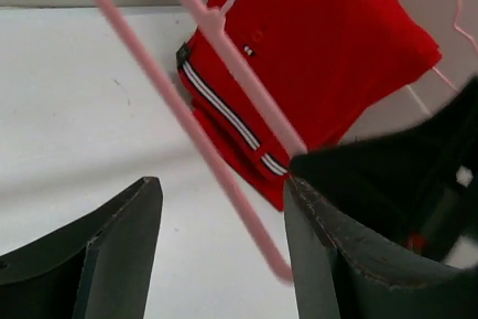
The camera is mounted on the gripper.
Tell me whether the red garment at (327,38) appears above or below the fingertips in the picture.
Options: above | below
above
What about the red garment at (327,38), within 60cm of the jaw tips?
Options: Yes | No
Yes
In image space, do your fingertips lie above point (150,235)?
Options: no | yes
yes
